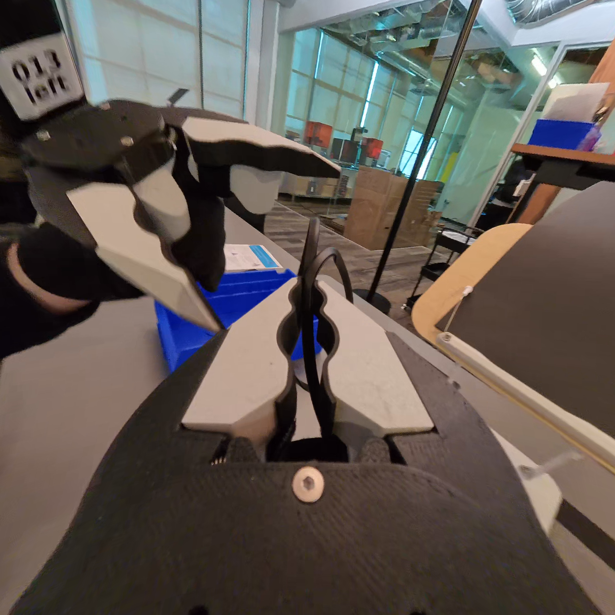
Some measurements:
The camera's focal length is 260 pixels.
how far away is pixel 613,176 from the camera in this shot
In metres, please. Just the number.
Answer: 1.102
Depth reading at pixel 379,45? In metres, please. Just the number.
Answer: 4.275
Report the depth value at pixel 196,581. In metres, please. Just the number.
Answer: 0.039
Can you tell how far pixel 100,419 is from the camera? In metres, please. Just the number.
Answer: 0.352
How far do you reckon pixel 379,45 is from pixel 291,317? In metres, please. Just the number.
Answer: 6.137
